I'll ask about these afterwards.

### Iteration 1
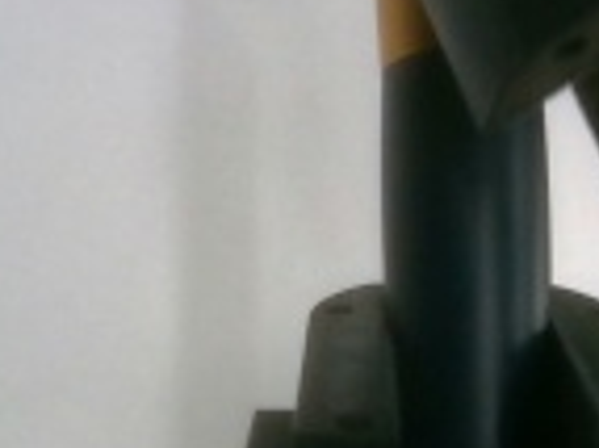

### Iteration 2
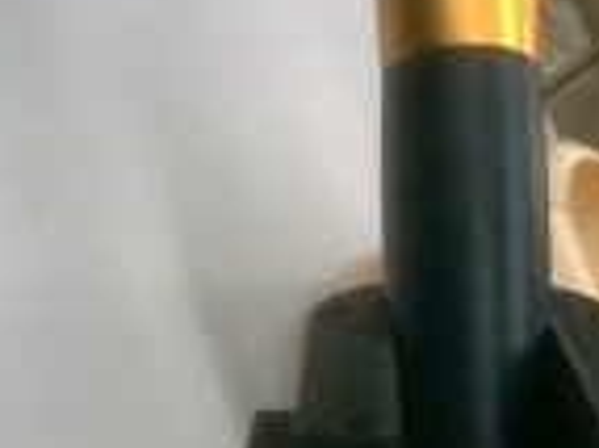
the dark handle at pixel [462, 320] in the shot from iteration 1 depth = 8 cm
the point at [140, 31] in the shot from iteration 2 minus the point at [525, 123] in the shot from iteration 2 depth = 23 cm
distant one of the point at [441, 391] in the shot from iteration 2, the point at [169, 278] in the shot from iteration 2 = the point at [169, 278] in the shot from iteration 2
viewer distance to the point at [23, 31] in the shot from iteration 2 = 28 cm
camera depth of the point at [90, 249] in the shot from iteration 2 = 25 cm
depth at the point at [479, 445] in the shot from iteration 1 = 8 cm
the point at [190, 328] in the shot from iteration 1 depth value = 21 cm
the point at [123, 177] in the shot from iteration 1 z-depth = 20 cm
